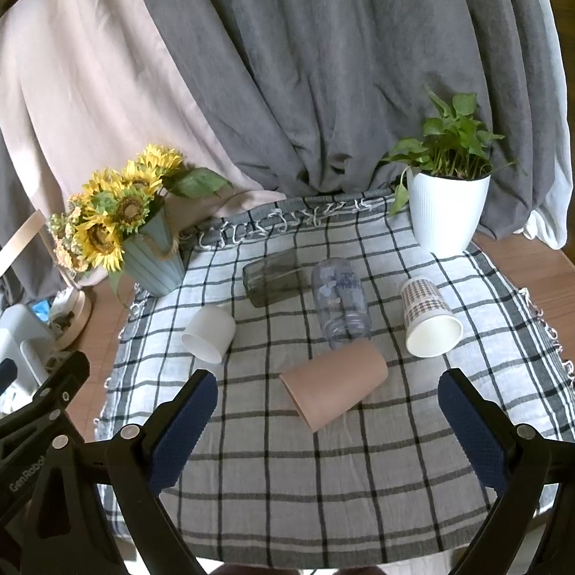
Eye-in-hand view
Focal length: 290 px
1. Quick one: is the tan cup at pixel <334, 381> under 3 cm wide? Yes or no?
no
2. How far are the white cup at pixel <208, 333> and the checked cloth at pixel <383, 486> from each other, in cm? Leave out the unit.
28.7
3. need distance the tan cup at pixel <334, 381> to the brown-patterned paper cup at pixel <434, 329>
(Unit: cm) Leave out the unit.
13.3
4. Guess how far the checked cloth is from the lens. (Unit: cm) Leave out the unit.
24.7
